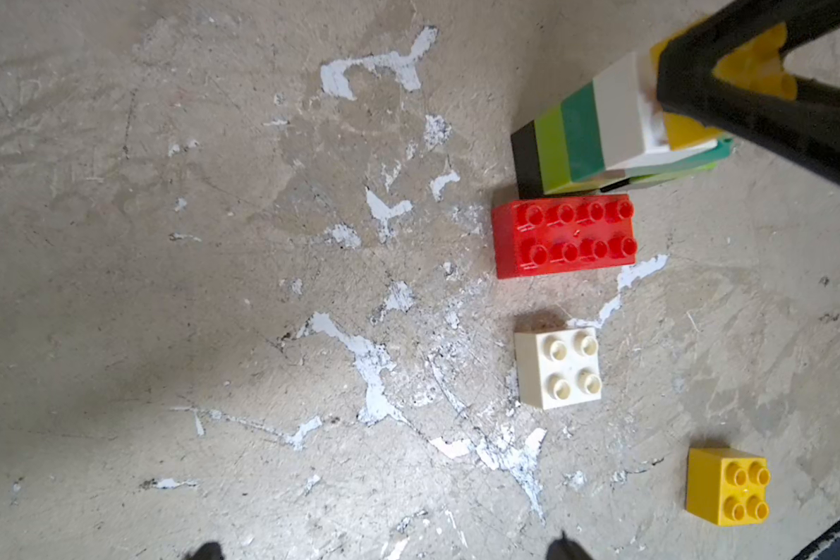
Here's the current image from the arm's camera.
From the camera's view, is it untrue that the giraffe is not to the left of the loose yellow brick at (726, 487)?
yes
Which image half, right or left, should the arm drop a lid in so it is on the other side from the white brick at (557, 367)?
left
To separate the giraffe from the loose yellow brick at (726, 487) by inserting the gripper between them, on which side of the loose yellow brick at (726, 487) does it enter in the image, right or left?
left
Say the white brick at (557, 367) is blown rightward. Does it drift toward the middle or the edge of the image?
the edge
When a scanner sweeps this picture from top to bottom, does it reach the giraffe later than the loose yellow brick at (726, 487)?
no
Starting a slow downward pan at the top of the picture, which would a viewer see before the other: the loose yellow brick at (726, 487) or the giraffe?
the giraffe
